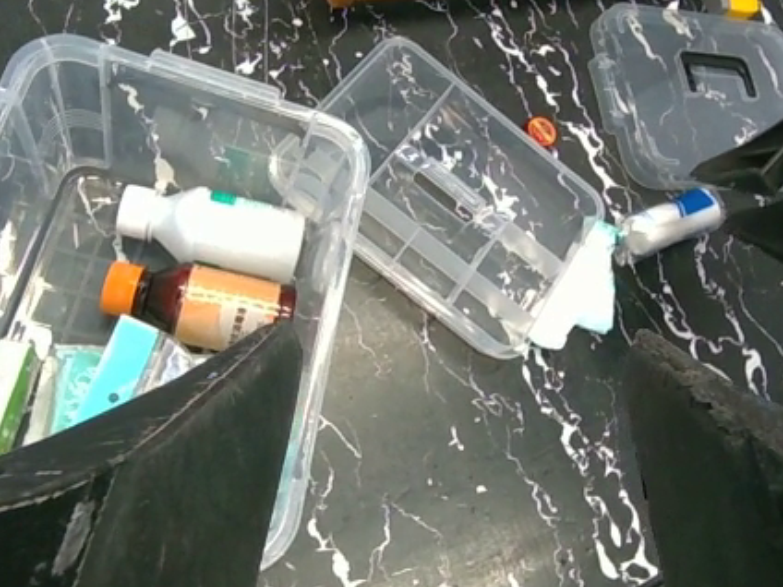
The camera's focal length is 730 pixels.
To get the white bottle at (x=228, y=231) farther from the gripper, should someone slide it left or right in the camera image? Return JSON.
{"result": "left"}
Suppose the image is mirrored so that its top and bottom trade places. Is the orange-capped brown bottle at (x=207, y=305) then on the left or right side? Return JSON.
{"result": "left"}
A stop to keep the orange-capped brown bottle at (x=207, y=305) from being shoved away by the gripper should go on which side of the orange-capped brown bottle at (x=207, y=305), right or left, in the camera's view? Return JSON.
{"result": "left"}
